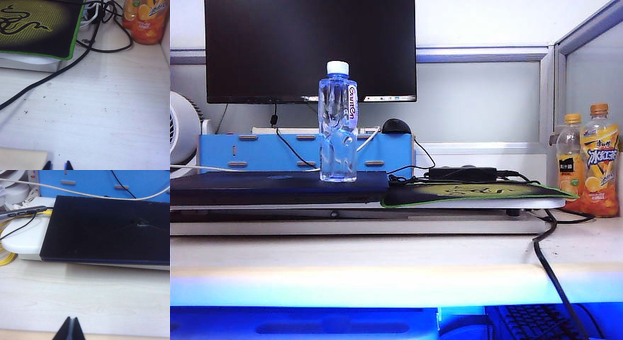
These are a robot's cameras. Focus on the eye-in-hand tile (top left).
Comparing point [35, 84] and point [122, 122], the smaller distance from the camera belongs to point [122, 122].
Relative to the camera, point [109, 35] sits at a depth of 45.5 centimetres.
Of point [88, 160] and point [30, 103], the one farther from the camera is point [30, 103].
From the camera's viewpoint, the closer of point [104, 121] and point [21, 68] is point [104, 121].
